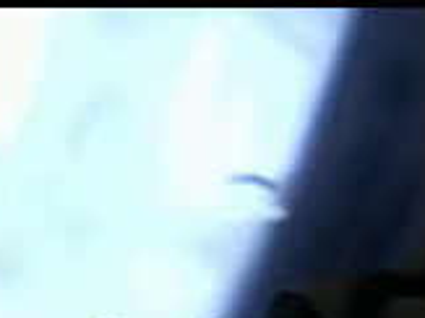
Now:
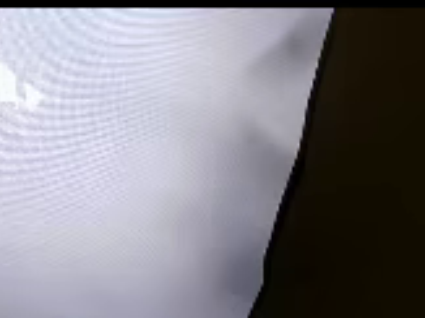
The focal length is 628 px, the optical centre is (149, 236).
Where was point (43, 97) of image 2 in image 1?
out of view
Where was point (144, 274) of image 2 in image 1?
out of view
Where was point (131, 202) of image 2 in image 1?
out of view
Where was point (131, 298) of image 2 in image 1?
out of view
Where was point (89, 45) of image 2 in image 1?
out of view
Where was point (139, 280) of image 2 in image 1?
out of view
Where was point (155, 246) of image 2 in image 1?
out of view
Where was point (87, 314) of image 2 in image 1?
out of view
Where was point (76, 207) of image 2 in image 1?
out of view
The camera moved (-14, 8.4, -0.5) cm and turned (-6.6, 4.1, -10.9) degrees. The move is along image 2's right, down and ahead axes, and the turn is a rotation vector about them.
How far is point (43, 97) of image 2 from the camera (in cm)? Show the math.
Match in image 1: out of view, so can't triangulate
Estimated depth ≈ 24.3 cm
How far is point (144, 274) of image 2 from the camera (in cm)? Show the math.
Match in image 1: out of view, so can't triangulate
Estimated depth ≈ 28.3 cm
